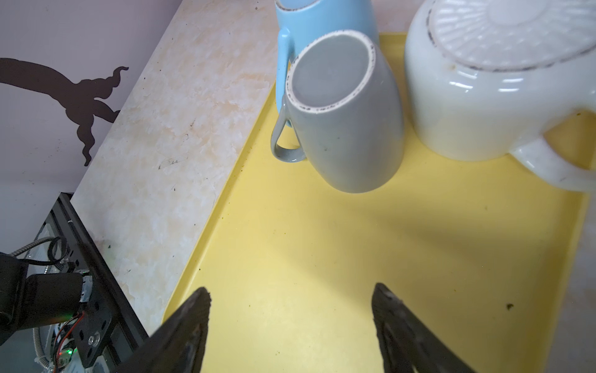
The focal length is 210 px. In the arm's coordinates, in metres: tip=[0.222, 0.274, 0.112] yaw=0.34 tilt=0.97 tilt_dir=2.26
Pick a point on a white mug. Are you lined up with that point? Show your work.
White mug: at (499, 58)
Where the gripper would land, going straight down: (340, 286)
Gap right in the image ~ 0.105 m
Gap up in the image ~ 0.090 m
Image right, in the arm's axes = (cos(yaw), sin(yaw)) = (cos(0.34), sin(0.34)) = (0.943, 0.333)
Image up, in the arm's axes = (-sin(yaw), cos(yaw)) = (-0.333, 0.943)
Move = gap right * image right + gap up * image up = 0.105 * (0.943, 0.333) + 0.090 * (-0.333, 0.943) = (0.069, 0.120) m
Goal = tip + move = (0.222, 0.274) + (0.069, 0.120) = (0.291, 0.394) m
Length of the move = sqrt(0.069**2 + 0.120**2) = 0.138 m
Lined up (within 0.02 m)? 0.138 >= 0.02, so no
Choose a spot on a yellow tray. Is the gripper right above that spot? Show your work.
Yellow tray: at (464, 233)
Where the gripper would land, going straight down: (340, 286)
Gap right in the image ~ 0.093 m
Gap up in the image ~ 0.033 m
Image right, in the arm's axes = (cos(yaw), sin(yaw)) = (cos(0.34), sin(0.34)) = (0.943, 0.333)
Image up, in the arm's axes = (-sin(yaw), cos(yaw)) = (-0.333, 0.943)
Move = gap right * image right + gap up * image up = 0.093 * (0.943, 0.333) + 0.033 * (-0.333, 0.943) = (0.077, 0.062) m
Goal = tip + move = (0.222, 0.274) + (0.077, 0.062) = (0.299, 0.336) m
Length of the move = sqrt(0.077**2 + 0.062**2) = 0.099 m
Lined up (within 0.02 m)? 0.099 >= 0.02, so no
